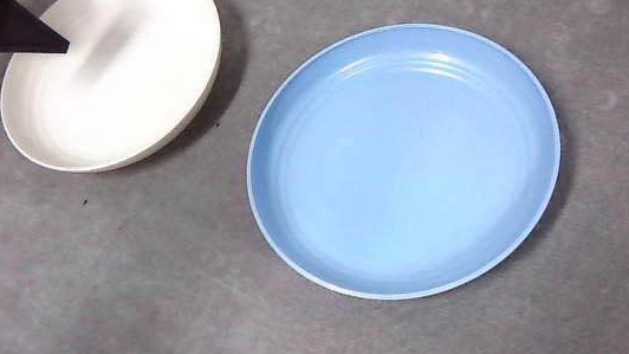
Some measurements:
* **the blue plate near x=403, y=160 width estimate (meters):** 0.199
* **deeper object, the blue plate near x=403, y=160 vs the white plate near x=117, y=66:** white plate
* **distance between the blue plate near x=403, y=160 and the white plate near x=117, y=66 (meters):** 0.262
